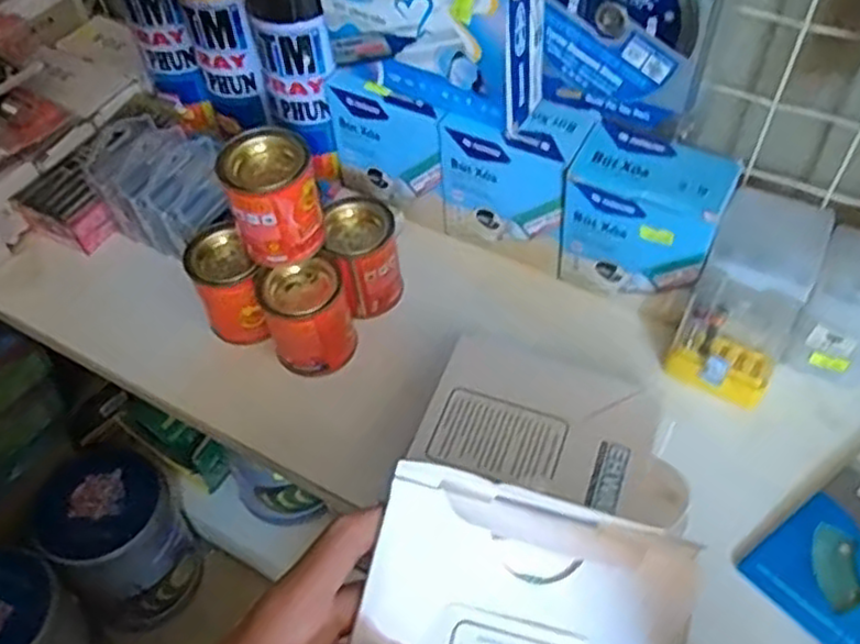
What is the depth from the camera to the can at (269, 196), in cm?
48.9
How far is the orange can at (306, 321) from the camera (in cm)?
50.7
